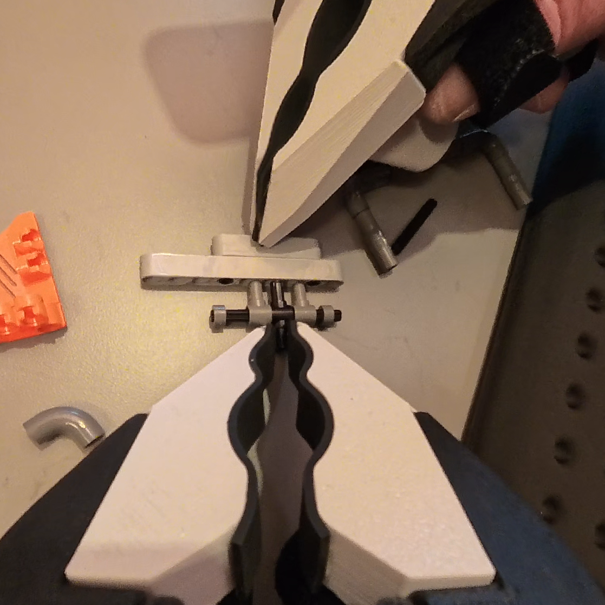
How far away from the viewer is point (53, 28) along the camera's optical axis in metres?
0.169

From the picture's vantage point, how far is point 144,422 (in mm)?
88

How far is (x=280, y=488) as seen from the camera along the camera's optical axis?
0.137 metres

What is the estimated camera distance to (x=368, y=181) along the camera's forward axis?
187 mm

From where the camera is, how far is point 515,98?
14.0 centimetres

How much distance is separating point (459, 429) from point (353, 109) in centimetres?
11.7

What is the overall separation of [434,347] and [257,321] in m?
0.073

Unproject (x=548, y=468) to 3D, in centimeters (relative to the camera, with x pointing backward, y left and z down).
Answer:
(-14.9, -8.6, 6.0)

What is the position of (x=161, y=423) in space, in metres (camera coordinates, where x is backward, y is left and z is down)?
(-0.087, 0.030, 0.026)

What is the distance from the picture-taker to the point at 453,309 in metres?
0.184

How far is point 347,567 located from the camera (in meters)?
0.061

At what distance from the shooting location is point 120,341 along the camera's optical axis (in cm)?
13.7

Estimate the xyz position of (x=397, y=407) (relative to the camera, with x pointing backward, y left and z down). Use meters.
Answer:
(-0.095, -0.021, 0.025)

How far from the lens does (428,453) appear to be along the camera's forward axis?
0.082 m
